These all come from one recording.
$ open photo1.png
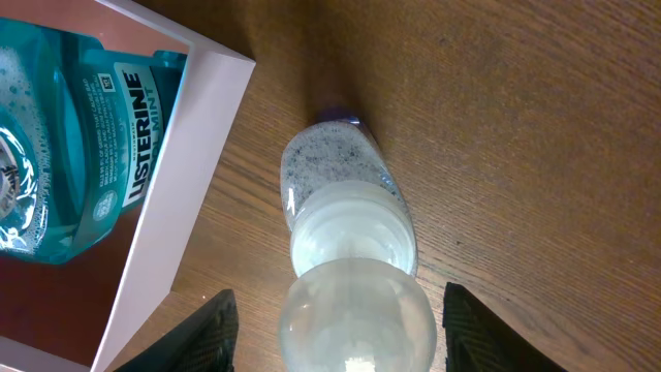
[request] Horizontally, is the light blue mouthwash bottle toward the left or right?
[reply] left
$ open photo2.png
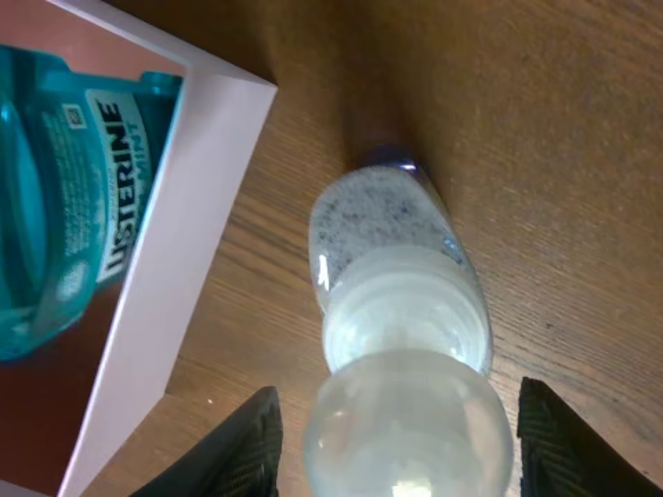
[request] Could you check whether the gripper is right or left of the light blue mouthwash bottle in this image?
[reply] right
